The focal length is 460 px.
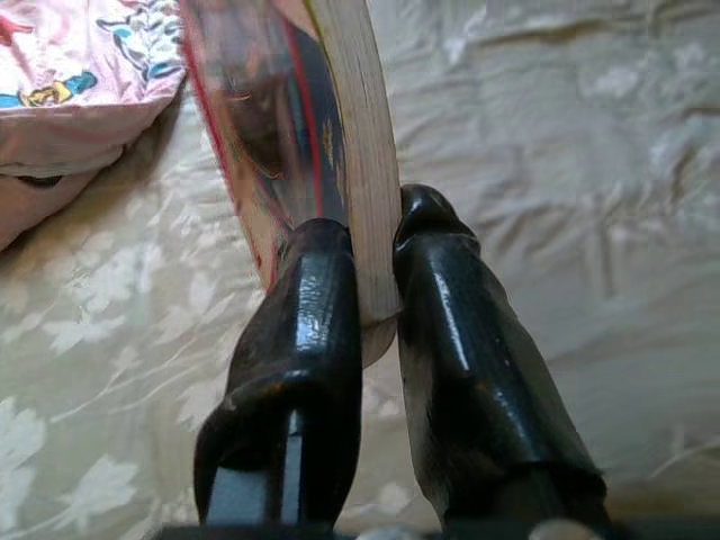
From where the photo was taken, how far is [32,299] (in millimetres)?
435

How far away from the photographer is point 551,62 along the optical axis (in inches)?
24.51

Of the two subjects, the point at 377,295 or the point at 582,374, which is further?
the point at 582,374

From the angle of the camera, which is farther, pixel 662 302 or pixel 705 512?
pixel 662 302

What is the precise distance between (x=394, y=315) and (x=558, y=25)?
757 millimetres

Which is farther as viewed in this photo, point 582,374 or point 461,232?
point 582,374

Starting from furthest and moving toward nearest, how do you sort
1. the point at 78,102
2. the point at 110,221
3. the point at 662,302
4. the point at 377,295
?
the point at 78,102 > the point at 110,221 > the point at 662,302 > the point at 377,295

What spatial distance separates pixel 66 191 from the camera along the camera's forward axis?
0.49m

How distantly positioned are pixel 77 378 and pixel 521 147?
20.60 inches

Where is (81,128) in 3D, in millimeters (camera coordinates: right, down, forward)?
(-289, -144, 473)

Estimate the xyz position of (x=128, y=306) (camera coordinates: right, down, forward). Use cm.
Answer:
(-21.8, 4.0, 43.1)

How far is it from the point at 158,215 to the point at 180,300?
0.391ft

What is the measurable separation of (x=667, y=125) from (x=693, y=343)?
29.6 cm

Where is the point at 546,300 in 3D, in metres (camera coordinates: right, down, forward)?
(0.180, 0.034, 0.418)

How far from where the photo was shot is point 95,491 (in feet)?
1.12

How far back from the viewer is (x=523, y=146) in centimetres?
53.4

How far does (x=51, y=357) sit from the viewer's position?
15.81 inches

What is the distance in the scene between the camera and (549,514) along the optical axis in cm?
6.1

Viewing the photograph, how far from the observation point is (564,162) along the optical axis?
0.52 metres

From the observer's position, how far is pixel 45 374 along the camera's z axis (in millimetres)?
392

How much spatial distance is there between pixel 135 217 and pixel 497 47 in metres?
0.54

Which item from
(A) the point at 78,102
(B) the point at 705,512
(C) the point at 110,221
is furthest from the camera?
(A) the point at 78,102

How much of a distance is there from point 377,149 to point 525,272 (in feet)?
1.30
